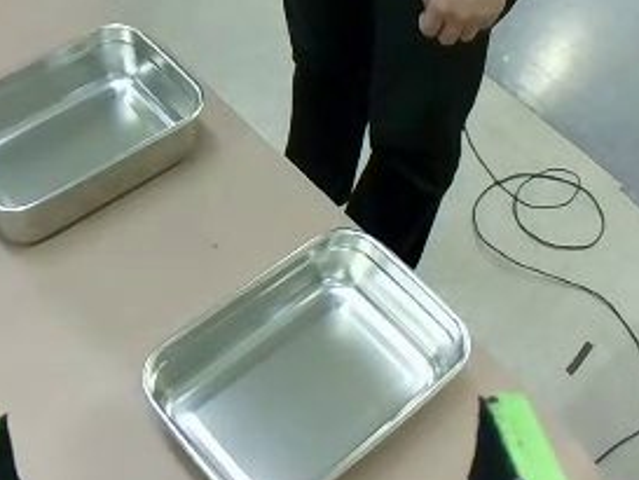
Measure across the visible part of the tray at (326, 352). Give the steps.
Physical size ≈ 18.4 cm
Opposite edges: (193, 457), (415, 277)
Size in pixels = √((415 − 193)² + (457 − 277)²) = 286 px
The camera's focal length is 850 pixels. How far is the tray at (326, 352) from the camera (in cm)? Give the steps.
Distance from the camera = focal length × physical size ÷ size in pixels = 850 × 18.4 ÷ 286 = 54.7 cm
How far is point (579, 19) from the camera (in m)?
2.131
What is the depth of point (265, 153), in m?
0.663
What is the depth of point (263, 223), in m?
0.624
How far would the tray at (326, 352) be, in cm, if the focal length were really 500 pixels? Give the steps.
Distance from the camera = focal length × physical size ÷ size in pixels = 500 × 18.4 ÷ 286 = 32.2 cm
